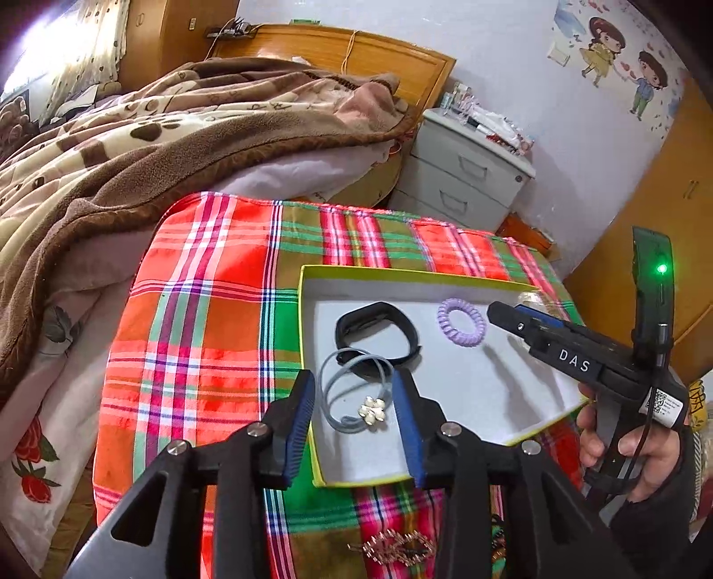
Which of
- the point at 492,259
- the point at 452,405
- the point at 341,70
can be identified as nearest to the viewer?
the point at 452,405

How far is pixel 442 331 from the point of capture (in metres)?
0.232

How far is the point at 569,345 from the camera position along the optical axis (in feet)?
0.385

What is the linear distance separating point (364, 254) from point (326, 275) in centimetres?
7.2

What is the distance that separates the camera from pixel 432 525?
133 mm

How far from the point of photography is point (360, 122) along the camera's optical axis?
585 mm

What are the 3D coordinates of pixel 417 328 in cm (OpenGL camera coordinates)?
(5.5, -1.8, -22.7)

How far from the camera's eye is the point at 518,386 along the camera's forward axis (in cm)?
21.9

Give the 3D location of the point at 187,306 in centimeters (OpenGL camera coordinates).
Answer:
(-12.3, 0.0, -17.8)

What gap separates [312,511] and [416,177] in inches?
36.08

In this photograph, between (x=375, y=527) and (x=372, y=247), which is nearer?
(x=375, y=527)

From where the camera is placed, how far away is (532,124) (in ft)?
2.706

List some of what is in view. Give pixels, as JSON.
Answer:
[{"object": "gold hairpin", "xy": [392, 550]}, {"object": "grey tie", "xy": [352, 392]}, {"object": "black band", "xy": [379, 332]}]

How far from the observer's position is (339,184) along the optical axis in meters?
0.551

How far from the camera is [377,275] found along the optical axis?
0.218m

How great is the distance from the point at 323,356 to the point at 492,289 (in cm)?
18.8

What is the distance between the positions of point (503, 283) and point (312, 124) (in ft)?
1.518

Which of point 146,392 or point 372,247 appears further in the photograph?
point 372,247
